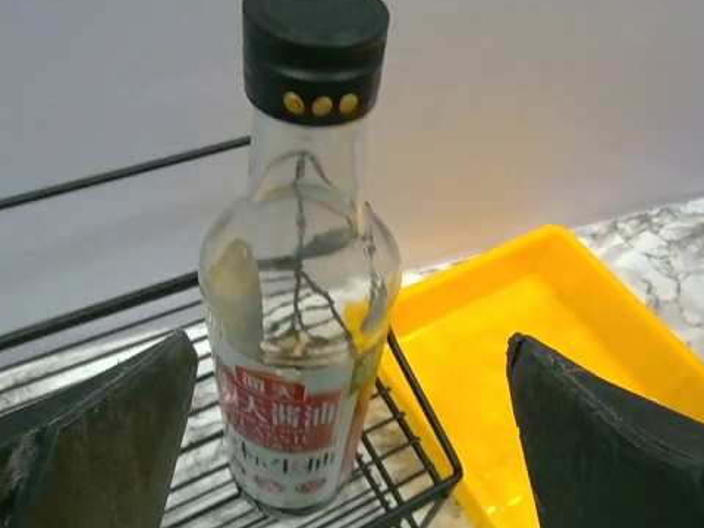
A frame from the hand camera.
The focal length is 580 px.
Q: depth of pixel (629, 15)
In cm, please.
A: 43 centimetres
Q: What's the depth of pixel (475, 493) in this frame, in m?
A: 0.39 metres
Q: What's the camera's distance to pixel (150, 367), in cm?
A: 12 centimetres
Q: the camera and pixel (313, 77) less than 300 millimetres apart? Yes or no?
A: yes
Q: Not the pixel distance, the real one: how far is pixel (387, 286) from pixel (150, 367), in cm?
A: 8 centimetres
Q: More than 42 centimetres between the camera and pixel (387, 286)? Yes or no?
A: no
